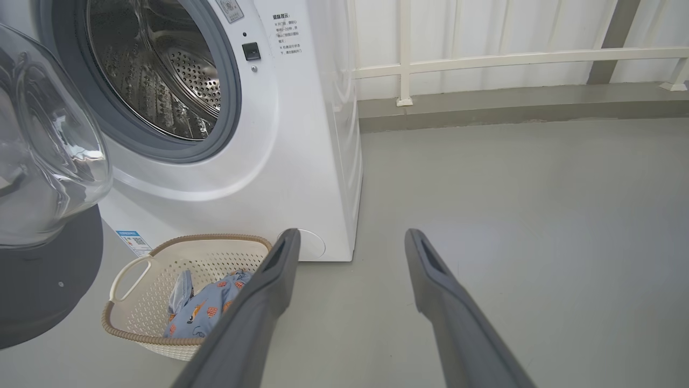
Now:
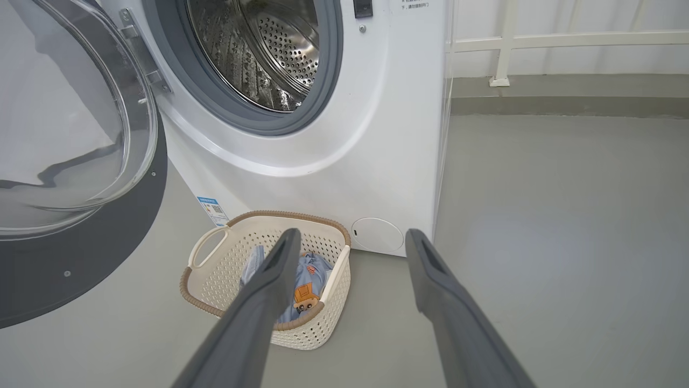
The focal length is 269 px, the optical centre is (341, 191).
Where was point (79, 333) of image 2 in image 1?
out of view
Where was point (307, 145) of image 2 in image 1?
[222, 169]
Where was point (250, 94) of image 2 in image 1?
[166, 124]
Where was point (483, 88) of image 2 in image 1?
[391, 107]
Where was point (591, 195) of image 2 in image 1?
[478, 190]
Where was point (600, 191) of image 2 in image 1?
[485, 186]
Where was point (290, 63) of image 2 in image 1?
[207, 93]
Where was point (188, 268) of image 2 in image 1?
[110, 302]
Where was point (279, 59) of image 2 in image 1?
[194, 89]
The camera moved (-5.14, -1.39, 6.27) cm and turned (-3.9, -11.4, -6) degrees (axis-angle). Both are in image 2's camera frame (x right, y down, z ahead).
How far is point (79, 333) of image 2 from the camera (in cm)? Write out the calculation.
Match in image 1: out of view, so can't triangulate
Depth by eye ~ 56.8 cm
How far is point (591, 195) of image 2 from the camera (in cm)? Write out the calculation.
Match in image 1: (478, 190)
Lens distortion: too large to triangulate
Depth by eye ~ 58.7 cm
